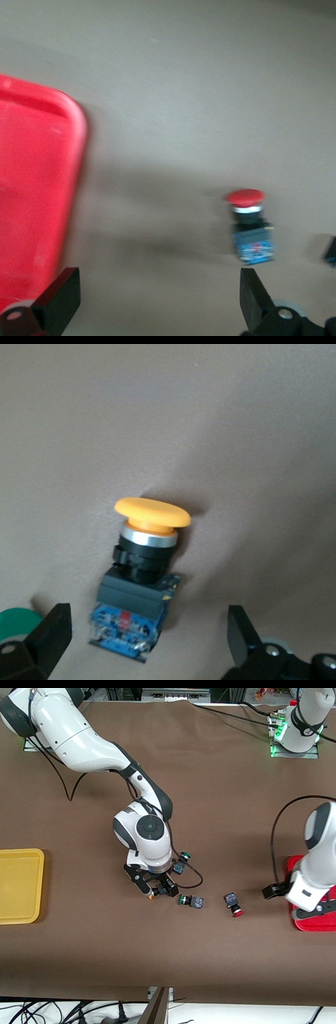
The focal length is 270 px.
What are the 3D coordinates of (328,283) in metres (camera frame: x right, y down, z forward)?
(0.198, 0.142, 0.322)

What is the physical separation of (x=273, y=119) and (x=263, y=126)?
1.3 centimetres

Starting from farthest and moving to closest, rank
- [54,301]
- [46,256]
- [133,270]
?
1. [133,270]
2. [46,256]
3. [54,301]

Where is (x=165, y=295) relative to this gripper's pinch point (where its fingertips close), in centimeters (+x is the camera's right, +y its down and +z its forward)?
(0.1, 8.7, 15.6)

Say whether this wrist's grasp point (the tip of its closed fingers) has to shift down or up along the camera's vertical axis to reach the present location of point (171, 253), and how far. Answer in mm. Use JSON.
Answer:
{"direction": "down", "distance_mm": 35}

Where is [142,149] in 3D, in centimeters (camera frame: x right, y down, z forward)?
(-2.8, -2.1, 30.5)

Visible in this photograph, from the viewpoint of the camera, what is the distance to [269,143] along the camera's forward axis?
307mm

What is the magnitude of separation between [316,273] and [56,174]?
328 mm

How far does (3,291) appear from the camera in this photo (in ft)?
1.029

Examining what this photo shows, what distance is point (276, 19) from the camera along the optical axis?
0.968 ft

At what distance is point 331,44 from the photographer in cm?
29.8

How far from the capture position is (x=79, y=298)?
15.0cm

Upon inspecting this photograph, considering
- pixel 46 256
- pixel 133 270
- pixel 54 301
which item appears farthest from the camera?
pixel 133 270

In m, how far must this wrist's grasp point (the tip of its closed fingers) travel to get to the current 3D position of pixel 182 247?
0.156

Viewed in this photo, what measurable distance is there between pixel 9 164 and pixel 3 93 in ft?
0.247

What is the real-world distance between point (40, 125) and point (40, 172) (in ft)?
0.168

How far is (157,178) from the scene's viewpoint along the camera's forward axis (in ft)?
1.010

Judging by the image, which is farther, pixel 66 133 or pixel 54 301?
pixel 66 133

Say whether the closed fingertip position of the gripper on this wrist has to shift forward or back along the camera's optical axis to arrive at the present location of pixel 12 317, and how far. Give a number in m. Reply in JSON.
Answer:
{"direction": "back", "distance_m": 0.061}

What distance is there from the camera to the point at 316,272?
1.053 ft

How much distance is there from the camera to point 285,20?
0.969 feet

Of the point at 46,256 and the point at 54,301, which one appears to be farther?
the point at 46,256

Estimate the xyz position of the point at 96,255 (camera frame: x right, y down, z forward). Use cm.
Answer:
(-8.3, 10.1, 31.4)

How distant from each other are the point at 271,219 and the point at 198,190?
94mm

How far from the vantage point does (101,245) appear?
1.027 feet

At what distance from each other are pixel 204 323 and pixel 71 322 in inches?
6.23
